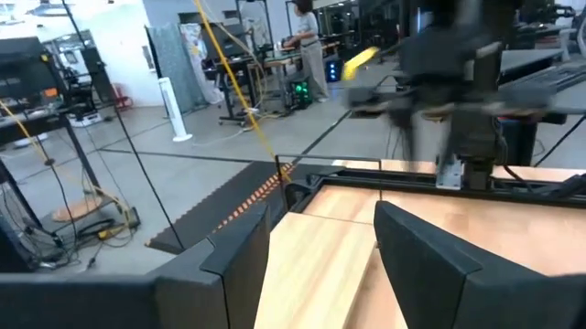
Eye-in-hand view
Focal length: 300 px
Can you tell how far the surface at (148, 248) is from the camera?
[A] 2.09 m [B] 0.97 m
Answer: [A]
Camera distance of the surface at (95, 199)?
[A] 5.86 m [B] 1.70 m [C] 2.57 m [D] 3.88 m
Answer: [C]
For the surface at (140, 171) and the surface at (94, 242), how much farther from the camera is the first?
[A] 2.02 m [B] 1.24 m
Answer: [B]
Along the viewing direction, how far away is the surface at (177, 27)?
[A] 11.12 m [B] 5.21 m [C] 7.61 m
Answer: [B]
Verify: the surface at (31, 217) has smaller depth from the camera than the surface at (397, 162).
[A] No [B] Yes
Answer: [A]
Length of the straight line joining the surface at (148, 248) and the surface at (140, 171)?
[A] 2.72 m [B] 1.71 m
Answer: [B]
